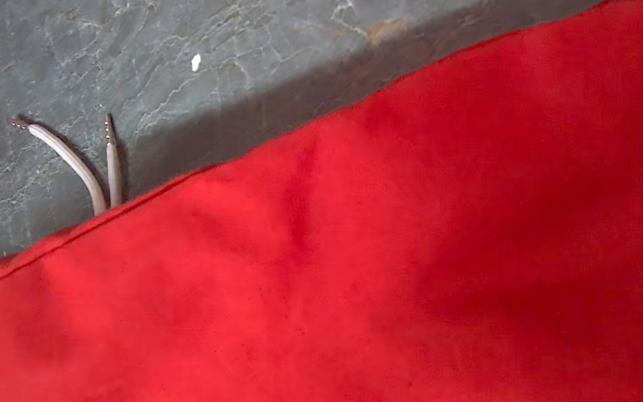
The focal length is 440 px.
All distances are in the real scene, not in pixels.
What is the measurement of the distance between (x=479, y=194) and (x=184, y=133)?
0.480 feet

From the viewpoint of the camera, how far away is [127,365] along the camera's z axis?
199 millimetres

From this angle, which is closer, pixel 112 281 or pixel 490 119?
pixel 490 119

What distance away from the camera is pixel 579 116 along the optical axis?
0.144m

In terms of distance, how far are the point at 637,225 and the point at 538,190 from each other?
3.2 centimetres

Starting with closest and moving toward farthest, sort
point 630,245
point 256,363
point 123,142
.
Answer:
point 630,245, point 256,363, point 123,142

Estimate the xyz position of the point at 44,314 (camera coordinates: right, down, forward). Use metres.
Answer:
(-0.130, 0.052, 0.221)

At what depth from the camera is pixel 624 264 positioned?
13.3 centimetres

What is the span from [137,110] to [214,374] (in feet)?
0.448

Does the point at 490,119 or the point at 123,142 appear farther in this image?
the point at 123,142

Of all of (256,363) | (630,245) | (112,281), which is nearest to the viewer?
(630,245)

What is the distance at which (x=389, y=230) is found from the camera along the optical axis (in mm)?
165

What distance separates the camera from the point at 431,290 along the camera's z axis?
6.17 inches

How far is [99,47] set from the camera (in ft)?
0.865

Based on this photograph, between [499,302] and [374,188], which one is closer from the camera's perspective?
[499,302]

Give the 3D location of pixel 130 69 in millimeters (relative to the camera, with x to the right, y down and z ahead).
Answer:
(-98, -63, 252)

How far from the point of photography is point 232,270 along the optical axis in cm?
18.7

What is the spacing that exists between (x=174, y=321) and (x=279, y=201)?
0.221ft

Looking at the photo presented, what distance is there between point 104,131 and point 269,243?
0.129 meters

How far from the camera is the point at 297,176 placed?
18.2cm

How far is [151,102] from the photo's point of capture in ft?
0.795

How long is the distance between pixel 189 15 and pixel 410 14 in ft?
0.375

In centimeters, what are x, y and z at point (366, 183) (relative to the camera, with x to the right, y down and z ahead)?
(1.8, -0.6, 16.9)
